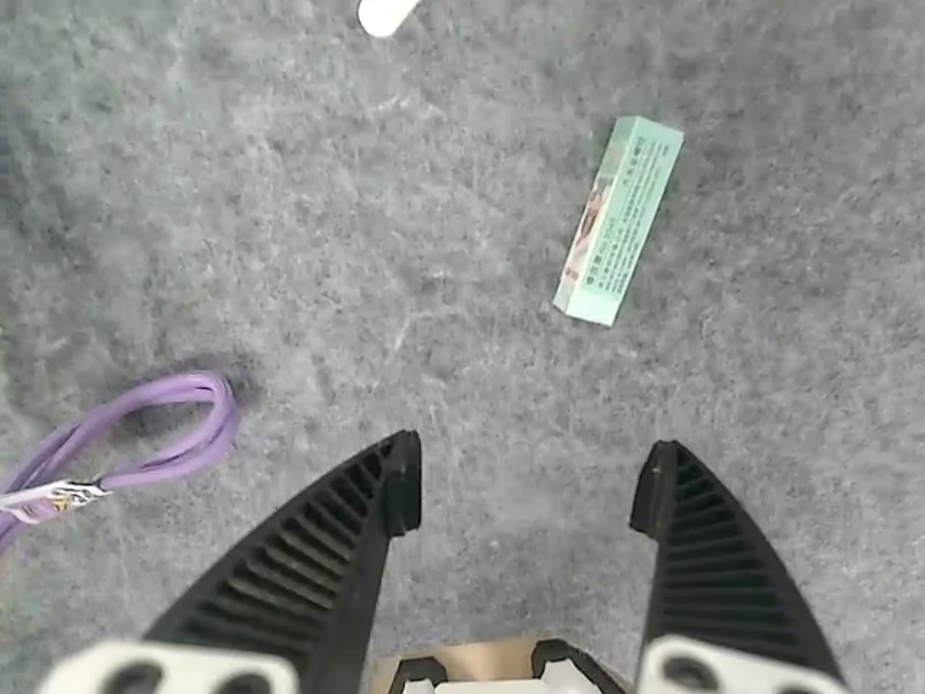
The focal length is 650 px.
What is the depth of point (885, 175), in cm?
20.3
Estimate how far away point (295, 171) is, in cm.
20.7
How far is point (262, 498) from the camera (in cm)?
23.6
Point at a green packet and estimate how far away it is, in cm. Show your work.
Pixel: (619, 220)
Edges: (579, 318), (653, 121)
Size in the image = √((653 - 579)² + (318 - 121)²) = 210 px
Physical size ≈ 6.0 cm
Depth = focal length × physical size / size in the image = 650 × 6.0 / 210 = 18.6 cm
